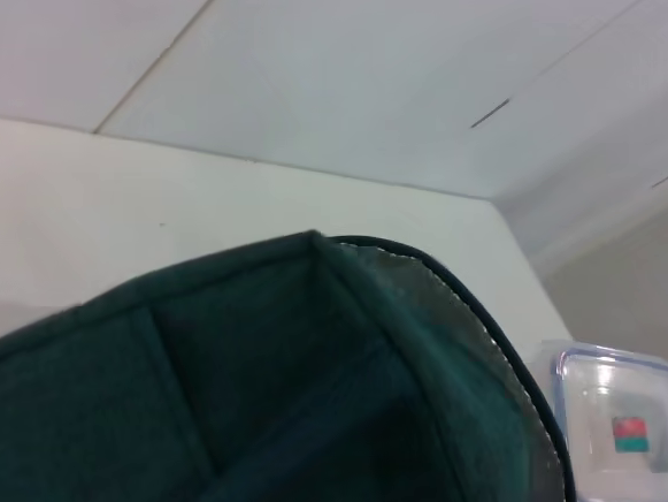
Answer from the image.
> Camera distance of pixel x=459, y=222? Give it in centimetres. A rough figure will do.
86 cm
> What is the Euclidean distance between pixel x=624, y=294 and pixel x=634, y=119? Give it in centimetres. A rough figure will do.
81 cm
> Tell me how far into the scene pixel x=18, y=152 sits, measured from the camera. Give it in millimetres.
392 mm
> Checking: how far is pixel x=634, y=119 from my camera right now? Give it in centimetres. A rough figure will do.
88 cm
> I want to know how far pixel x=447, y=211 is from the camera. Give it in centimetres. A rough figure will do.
84 cm
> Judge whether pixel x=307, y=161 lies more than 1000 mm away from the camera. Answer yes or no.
no
